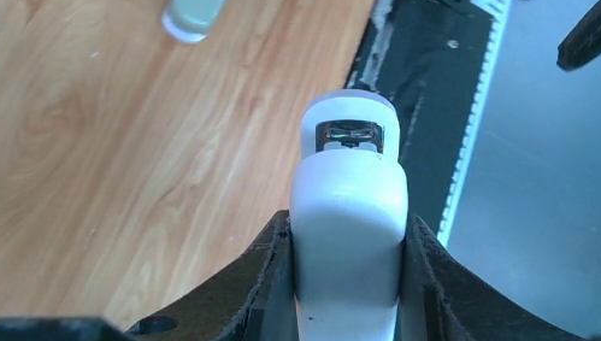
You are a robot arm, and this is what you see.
Point (40, 229) has a depth from the camera of 12.2 inches.
From where the picture was taken, point (119, 105) is about 13.1 inches away.
Point (422, 159) appears at a camera distance of 16.4 inches.
Measured point to point, point (40, 229) and point (196, 71) are 5.3 inches apart.
When point (81, 5) and point (88, 324) are compared by distance to the camera, the closer is point (88, 324).
